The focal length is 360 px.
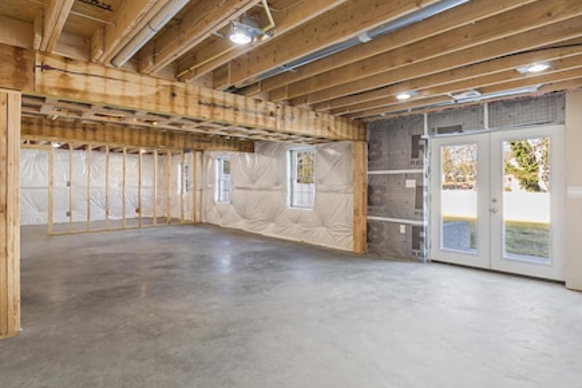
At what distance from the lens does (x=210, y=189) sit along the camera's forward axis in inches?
394

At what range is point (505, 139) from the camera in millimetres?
4525

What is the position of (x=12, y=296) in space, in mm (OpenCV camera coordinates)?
(-2168, 805, 3003)

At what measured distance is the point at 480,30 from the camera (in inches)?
100

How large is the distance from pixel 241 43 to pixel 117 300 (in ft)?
9.38

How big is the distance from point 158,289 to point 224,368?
2.06m

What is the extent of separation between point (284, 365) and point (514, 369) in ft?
4.93

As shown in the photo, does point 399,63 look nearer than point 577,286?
Yes

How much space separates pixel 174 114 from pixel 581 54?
12.6ft

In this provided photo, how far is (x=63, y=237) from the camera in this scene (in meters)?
7.96

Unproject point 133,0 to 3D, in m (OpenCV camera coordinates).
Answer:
(-0.99, -1.22, 2.35)

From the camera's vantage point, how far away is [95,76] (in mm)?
3306

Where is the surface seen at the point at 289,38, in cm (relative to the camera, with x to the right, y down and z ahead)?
(0, -133, 305)

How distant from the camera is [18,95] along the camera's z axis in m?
3.02

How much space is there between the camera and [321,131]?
17.5 ft

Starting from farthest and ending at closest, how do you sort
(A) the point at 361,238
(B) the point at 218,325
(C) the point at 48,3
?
(A) the point at 361,238
(B) the point at 218,325
(C) the point at 48,3

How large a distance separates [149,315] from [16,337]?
0.94 meters

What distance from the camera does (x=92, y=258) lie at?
19.2ft

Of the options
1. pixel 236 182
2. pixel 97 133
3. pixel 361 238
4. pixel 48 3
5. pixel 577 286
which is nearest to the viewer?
pixel 48 3

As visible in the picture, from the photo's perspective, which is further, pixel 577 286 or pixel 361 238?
pixel 361 238

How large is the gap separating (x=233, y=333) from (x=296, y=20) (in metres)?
2.38

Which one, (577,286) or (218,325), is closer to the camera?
(218,325)

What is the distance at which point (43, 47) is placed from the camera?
2.93 metres
